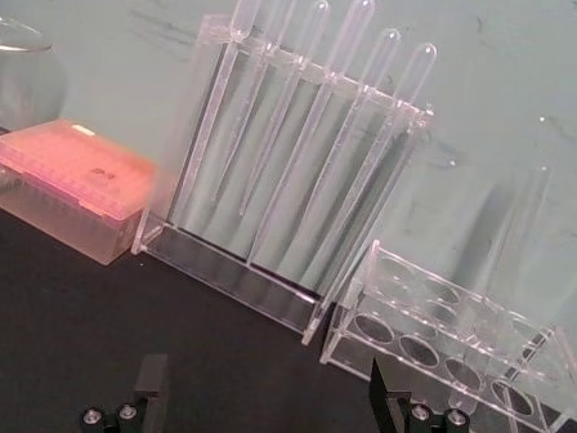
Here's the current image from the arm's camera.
closer to viewer the spot at pixel x=81, y=35 vs the spot at pixel x=37, y=52: the spot at pixel x=37, y=52
sensor-to-spot at pixel x=168, y=316 distance: 34.2 cm
the spot at pixel x=162, y=282 depth: 37.0 cm
the spot at pixel x=419, y=344 distance from lens: 39.0 cm
